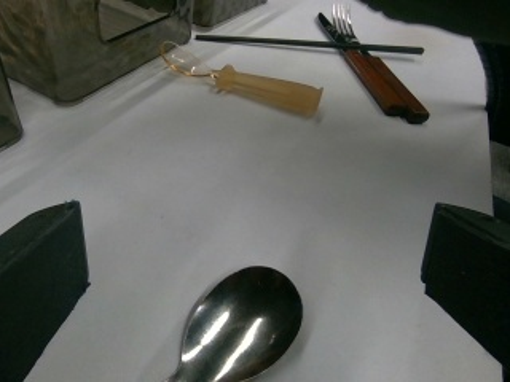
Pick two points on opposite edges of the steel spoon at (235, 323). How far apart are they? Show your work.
True span ~ 4.5 cm
Opposite edges: (185, 323), (300, 323)
Span in the image = 300 - 185 = 115 px
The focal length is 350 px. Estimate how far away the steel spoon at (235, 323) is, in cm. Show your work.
Depth = focal length * true span / span in the image = 350 * 4.5 / 115 = 13.7 cm
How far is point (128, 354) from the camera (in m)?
0.131
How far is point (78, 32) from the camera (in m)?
0.204
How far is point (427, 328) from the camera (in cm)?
15.8
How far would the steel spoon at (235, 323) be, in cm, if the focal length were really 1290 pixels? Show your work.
Depth = focal length * true span / span in the image = 1290 * 4.5 / 115 = 50.5 cm
